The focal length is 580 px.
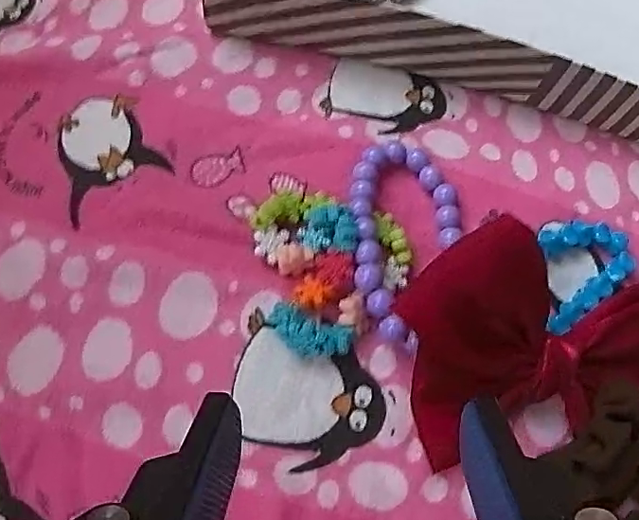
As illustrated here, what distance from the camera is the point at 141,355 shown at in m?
0.18

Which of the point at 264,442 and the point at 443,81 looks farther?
the point at 443,81

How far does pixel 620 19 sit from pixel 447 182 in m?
0.18

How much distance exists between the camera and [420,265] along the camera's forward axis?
0.680 ft

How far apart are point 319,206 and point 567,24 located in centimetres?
18.3

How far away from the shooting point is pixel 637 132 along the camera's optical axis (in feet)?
0.78

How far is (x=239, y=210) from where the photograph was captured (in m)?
0.21

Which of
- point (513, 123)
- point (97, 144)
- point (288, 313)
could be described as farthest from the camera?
point (513, 123)

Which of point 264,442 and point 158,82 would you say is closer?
point 264,442

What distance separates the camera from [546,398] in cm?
18.5

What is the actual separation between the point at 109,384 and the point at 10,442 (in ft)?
0.13

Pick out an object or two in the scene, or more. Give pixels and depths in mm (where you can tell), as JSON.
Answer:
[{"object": "purple bead bracelet", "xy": [403, 222]}, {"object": "striped tray", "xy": [382, 29], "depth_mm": 219}, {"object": "brown scrunchie", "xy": [621, 460], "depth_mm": 155}, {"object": "red bow", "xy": [505, 332], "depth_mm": 169}, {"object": "multicolour fuzzy band", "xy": [309, 260]}, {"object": "blue bracelet", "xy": [588, 260]}]

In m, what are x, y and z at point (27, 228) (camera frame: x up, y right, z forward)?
(0.012, -0.105, 0.191)

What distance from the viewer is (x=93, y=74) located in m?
0.22

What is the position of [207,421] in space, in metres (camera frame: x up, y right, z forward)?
(-0.031, -0.021, 0.107)

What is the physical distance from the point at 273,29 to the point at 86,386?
0.16 m

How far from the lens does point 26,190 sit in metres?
0.20

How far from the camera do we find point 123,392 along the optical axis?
0.17 m
